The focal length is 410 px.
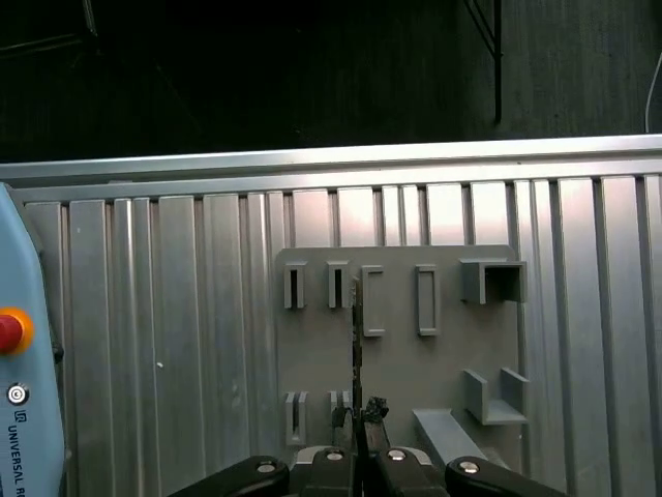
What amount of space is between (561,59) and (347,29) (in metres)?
0.645

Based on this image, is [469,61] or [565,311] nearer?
[565,311]

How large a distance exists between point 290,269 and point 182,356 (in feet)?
0.411

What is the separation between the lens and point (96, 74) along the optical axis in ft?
3.837

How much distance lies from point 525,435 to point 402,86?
3.418 ft

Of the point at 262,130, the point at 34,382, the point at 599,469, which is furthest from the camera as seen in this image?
the point at 262,130

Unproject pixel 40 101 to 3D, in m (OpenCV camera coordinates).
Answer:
(-0.834, -0.439, 1.171)

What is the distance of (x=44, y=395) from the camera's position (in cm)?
31.6

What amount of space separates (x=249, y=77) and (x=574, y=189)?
1.026 metres

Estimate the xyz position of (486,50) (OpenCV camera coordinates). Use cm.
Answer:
(46.0, -59.7, 119.1)

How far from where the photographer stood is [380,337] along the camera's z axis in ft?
1.151

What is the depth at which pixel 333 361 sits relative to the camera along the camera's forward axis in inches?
13.81

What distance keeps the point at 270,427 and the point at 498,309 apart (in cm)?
22.2

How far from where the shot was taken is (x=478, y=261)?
318 millimetres

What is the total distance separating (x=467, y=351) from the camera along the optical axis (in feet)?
1.152

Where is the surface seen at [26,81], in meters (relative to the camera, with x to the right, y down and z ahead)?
(-0.876, -0.499, 1.171)

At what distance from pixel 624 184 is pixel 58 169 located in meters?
0.502

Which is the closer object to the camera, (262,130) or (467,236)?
(467,236)

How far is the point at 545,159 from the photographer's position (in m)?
0.364

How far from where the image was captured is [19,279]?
314mm

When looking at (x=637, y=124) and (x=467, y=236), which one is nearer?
(x=467, y=236)

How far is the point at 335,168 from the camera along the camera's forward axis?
14.30 inches

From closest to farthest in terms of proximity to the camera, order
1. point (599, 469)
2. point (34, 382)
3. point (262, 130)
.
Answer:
point (34, 382) < point (599, 469) < point (262, 130)
